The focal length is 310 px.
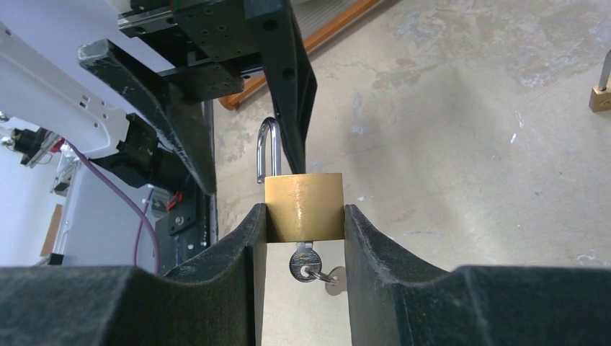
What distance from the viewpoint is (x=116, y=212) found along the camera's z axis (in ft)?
2.188

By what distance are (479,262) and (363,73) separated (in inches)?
10.26

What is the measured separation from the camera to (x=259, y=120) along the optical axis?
1.627 ft

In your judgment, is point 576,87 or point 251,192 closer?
point 576,87

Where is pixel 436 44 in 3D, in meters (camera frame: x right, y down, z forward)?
(0.142, -0.152, 0.353)

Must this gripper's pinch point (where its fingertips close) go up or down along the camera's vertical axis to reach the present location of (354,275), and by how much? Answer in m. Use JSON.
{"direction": "down", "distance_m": 0.017}

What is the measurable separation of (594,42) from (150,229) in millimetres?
583

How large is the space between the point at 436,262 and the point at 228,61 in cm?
23.5

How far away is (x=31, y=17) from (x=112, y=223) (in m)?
0.402

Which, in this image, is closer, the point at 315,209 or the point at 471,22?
the point at 315,209

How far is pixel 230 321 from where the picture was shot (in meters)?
0.068

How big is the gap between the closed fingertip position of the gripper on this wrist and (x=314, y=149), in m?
0.261

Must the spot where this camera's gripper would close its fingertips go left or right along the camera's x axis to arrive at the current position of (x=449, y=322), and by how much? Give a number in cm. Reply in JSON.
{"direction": "right", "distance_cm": 2.0}

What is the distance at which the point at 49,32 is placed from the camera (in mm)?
575

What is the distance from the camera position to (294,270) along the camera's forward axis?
151mm

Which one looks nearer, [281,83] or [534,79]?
[281,83]

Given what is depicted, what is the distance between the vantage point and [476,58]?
1.044 feet

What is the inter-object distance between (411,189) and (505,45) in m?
0.170

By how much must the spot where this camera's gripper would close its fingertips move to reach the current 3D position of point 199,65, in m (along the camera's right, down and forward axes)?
(-0.074, -0.091, 0.062)

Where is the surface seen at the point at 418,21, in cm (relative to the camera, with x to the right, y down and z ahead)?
(13.1, -19.0, 37.8)

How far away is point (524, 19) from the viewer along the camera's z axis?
0.303 meters

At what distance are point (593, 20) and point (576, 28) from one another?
0.012 m

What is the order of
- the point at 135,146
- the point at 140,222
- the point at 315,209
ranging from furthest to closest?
the point at 140,222 → the point at 135,146 → the point at 315,209

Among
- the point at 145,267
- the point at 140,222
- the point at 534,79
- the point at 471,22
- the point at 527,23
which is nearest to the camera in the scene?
the point at 534,79

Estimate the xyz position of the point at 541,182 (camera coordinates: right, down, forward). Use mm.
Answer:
(184, 4, 248)

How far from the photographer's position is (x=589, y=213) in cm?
22.5

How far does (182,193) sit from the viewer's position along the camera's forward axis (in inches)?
20.73
